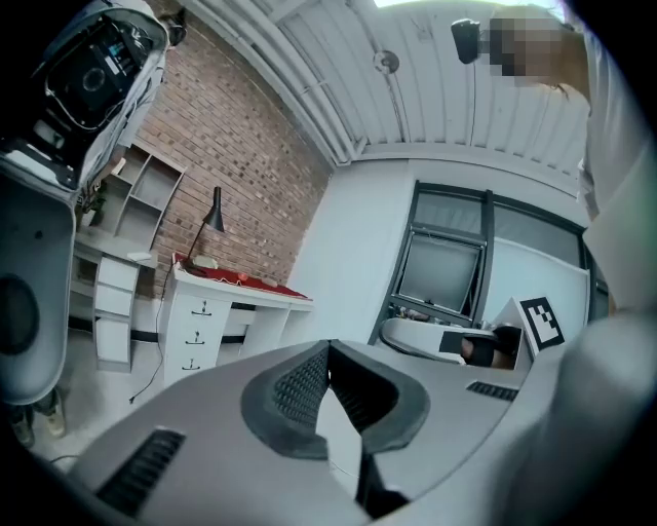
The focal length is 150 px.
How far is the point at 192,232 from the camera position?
0.958m

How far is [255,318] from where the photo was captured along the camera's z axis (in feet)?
4.628

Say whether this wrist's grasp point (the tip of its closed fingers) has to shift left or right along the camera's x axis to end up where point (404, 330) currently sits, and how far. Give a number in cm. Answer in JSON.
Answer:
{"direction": "right", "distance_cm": 6.6}

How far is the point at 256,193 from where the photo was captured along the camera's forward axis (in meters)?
1.313

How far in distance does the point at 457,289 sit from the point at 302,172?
2.221m

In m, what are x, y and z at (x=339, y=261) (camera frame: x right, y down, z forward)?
(0.124, -0.022, 1.643)

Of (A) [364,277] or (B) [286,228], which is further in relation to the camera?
(B) [286,228]

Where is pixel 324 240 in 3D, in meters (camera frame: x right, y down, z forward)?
(-0.032, -0.266, 1.815)

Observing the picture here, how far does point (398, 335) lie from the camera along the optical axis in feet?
0.442

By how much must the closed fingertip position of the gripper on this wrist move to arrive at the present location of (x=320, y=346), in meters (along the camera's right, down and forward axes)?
(-0.012, 0.002, -0.014)

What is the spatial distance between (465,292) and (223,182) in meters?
2.577

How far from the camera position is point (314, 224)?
1.974 metres

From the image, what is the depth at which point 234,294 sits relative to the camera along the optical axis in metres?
0.834

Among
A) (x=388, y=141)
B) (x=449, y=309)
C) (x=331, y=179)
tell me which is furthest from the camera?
(x=331, y=179)

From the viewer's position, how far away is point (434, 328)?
0.118 m

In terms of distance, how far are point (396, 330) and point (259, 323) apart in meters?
1.505

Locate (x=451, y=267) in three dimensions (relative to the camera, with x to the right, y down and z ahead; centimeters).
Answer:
(139.4, 4.7, 149.0)

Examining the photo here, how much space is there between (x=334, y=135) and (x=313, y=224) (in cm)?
111.1

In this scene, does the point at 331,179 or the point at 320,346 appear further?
the point at 331,179

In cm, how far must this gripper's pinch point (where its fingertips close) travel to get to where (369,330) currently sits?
137.4

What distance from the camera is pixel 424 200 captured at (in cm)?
177.1

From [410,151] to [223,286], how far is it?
224.9 cm

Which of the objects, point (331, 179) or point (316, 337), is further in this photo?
point (331, 179)

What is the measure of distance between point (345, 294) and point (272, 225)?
40.50 inches

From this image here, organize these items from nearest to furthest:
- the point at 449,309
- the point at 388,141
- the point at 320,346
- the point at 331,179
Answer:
the point at 320,346, the point at 449,309, the point at 388,141, the point at 331,179

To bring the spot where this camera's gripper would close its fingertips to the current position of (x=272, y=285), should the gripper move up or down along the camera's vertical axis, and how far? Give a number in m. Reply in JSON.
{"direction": "down", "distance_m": 0.147}

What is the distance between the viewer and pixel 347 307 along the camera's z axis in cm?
144.7
